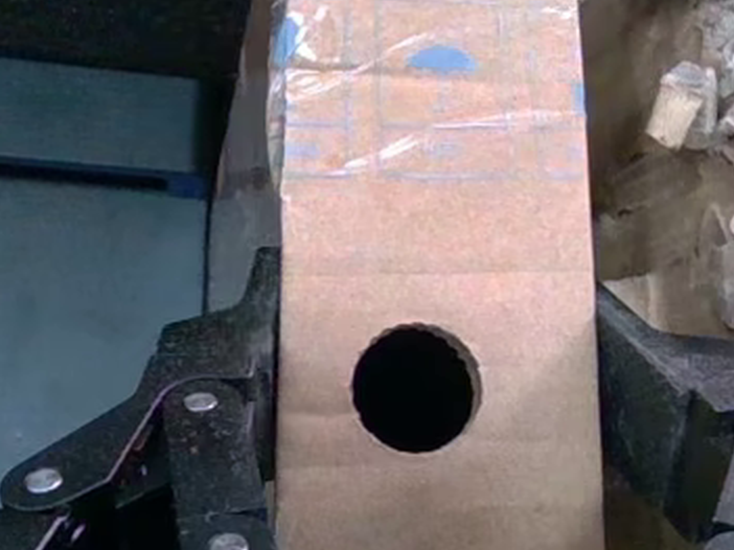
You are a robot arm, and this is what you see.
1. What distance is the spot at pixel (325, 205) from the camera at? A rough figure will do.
14cm
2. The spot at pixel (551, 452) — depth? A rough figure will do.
14cm
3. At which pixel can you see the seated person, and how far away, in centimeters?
no seated person in this image
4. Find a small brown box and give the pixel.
(421, 185)
